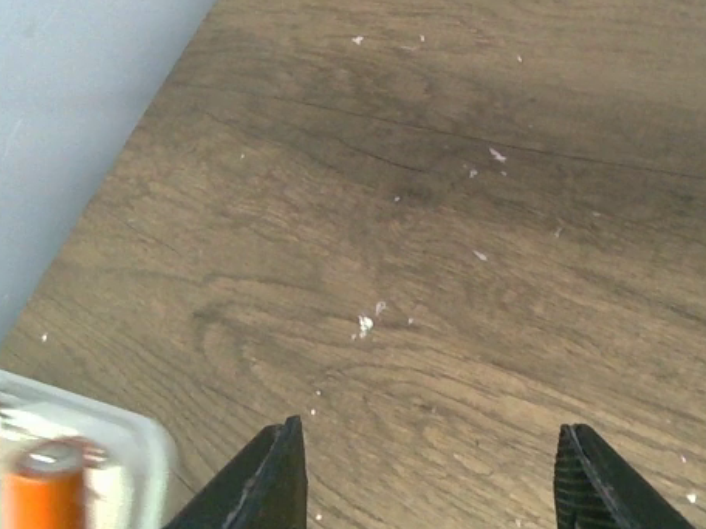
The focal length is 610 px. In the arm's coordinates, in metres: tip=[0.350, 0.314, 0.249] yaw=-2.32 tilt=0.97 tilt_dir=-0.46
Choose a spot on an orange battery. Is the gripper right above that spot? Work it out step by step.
Orange battery: pixel (47, 480)
Going straight down, the gripper lands at: (641, 524)
Offset right in the picture ≈ -0.052 m
Offset up in the picture ≈ -0.004 m
Picture right, in the arm's axes = (cos(yaw), sin(yaw)) = (cos(-2.32), sin(-2.32)) = (-0.681, -0.732)
Picture up, in the arm's axes = (-sin(yaw), cos(yaw)) = (0.732, -0.681)
Move = offset right × picture right + offset up × picture up = -0.052 × (-0.681, -0.732) + (-0.004) × (0.732, -0.681) = (0.032, 0.041) m
Target = tip + move = (0.350, 0.314) + (0.032, 0.041) = (0.382, 0.355) m
Length of the move = √(0.032² + 0.041²) = 0.052 m
Lined up (within 0.02 m)? 0.052 ≥ 0.02, so no
